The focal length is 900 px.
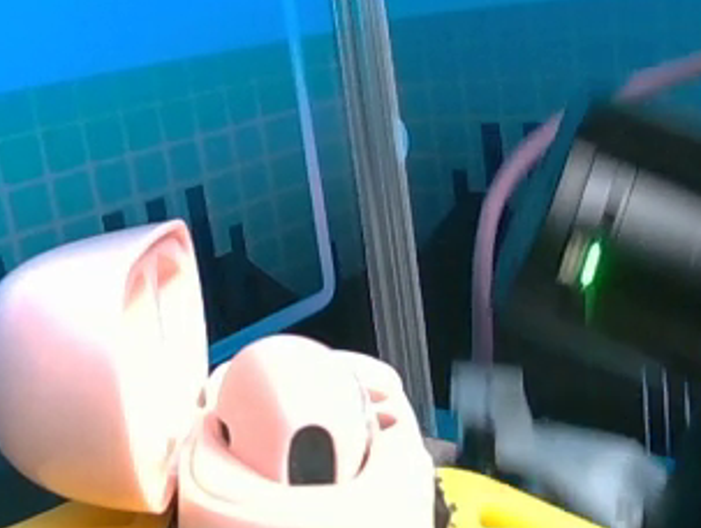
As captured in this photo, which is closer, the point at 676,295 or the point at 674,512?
the point at 676,295

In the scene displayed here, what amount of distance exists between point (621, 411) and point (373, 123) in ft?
1.173

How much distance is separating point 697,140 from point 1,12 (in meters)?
0.530

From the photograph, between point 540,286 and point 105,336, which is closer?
point 105,336

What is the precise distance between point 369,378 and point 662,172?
16.4 cm

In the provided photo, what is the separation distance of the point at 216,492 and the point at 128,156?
66.7cm

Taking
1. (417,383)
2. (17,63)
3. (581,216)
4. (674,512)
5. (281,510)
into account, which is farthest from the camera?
(417,383)

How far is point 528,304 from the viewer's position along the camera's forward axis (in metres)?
0.233

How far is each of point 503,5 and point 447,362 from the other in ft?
1.227

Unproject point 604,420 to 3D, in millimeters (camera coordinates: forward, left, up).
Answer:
(869, -236, -144)

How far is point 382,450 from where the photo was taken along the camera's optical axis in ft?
0.240

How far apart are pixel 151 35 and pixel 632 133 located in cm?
55.9

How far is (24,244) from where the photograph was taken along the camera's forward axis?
640mm

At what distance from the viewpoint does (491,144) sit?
0.850 metres

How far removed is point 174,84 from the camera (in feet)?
2.410

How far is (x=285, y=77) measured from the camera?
835 mm

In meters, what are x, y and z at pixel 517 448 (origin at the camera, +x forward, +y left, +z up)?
(0.311, -0.055, -0.061)

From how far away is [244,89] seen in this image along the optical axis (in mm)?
795

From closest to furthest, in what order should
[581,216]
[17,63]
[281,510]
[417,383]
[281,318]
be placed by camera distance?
[281,510], [581,216], [17,63], [281,318], [417,383]

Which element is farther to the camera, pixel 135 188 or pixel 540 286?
pixel 135 188

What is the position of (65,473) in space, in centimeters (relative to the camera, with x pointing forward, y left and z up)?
(7.0, 2.2, -1.6)

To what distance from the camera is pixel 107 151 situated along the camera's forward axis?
2.260 ft

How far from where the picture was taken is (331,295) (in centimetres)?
90.8
